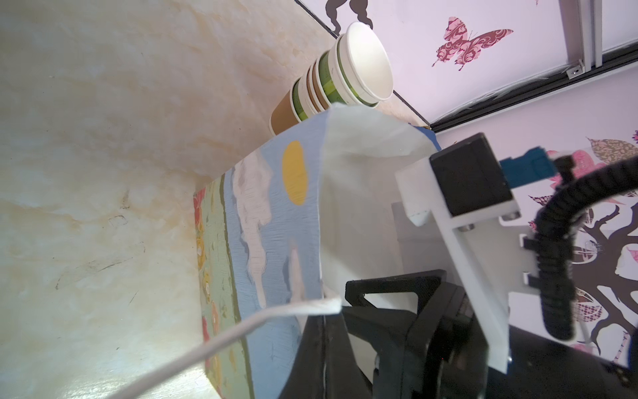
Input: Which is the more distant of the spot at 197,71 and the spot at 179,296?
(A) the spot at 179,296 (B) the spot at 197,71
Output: B
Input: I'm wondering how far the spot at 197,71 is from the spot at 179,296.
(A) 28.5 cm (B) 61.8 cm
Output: A
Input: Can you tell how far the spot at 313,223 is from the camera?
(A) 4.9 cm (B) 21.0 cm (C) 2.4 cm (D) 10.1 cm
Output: D
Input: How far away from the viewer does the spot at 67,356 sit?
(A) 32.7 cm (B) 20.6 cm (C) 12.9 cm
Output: B
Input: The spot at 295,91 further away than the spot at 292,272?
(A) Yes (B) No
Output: A
